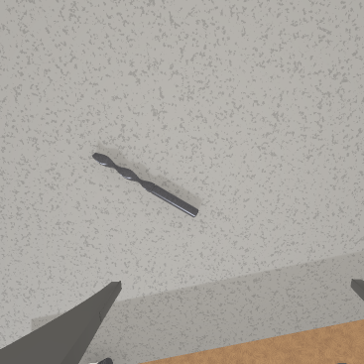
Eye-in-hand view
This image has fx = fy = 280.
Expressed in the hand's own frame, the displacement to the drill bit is 0.06 m left, 0.02 m up and 0.13 m forward.
